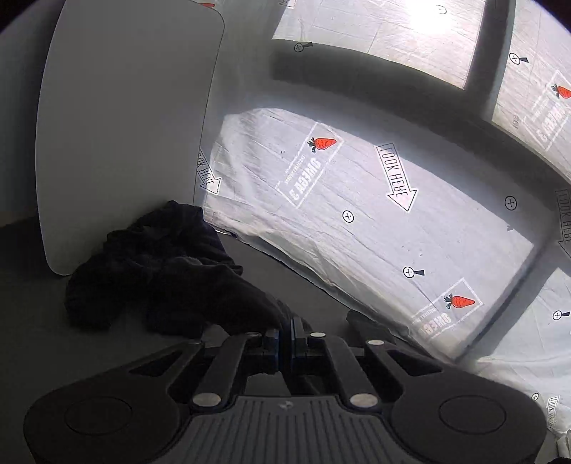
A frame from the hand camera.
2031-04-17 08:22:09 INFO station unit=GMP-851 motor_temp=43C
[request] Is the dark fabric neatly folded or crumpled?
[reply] It is crumpled.
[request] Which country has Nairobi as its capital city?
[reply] Nairobi is the capital of Kenya.
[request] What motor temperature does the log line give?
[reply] 43 °C
[request] What's the distance from my viewpoint to the pale rounded panel at 121,125 (centimeters)? Number only.
[reply] 39.4
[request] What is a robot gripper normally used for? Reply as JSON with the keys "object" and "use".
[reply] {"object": "robot gripper", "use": "grasping and moving things"}
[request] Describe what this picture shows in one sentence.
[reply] A black two-fingered gripper reaches toward crumpled dark fabric on a grey surface, with a white printed sheet behind it and a pale rounded panel to the left.
